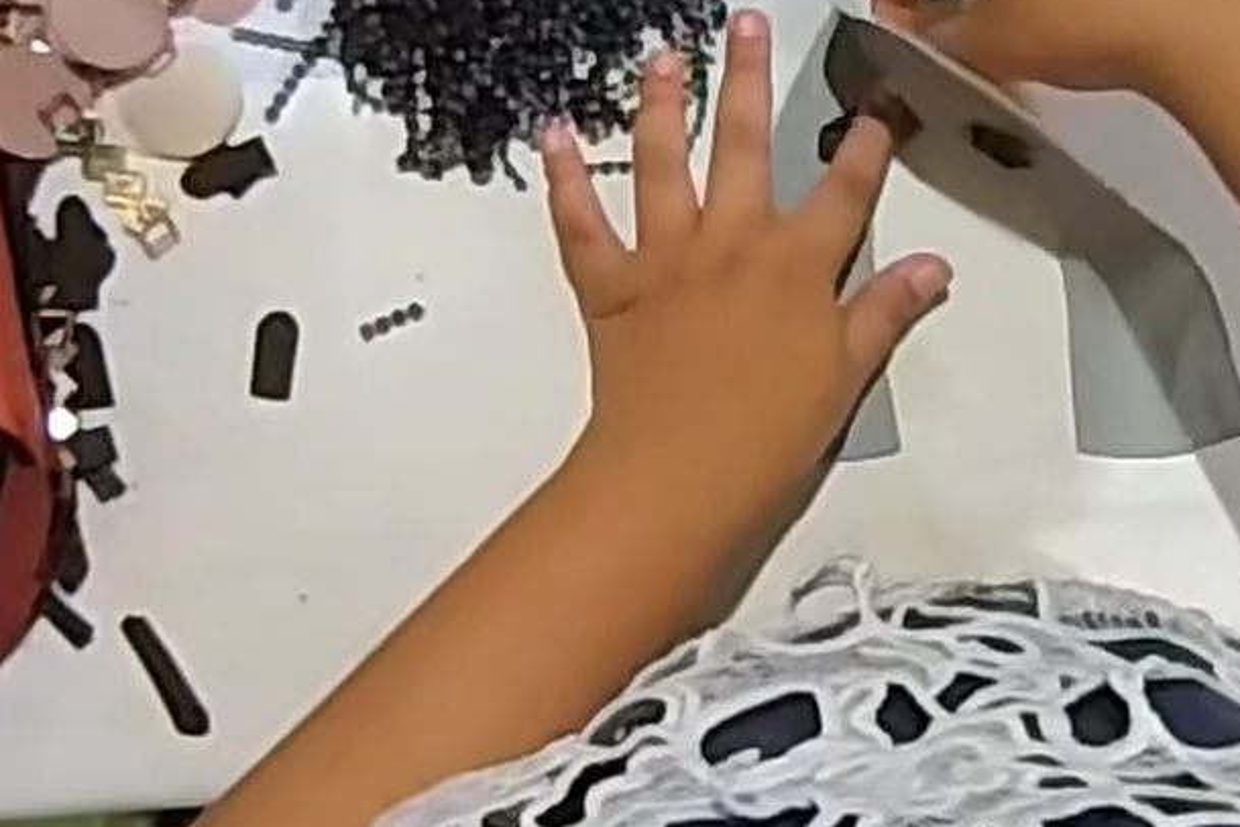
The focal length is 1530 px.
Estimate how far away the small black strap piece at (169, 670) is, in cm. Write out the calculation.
Endpoints: (132, 615), (200, 739)
Physical span ≈ 4.4 cm
Span in pixels = sqrt((200 - 132)^2 + (739 - 615)^2) = 141 px
Distance from the camera = focal length * physical span / span in pixels = 1530 * 4.4 / 141 = 47.7 cm
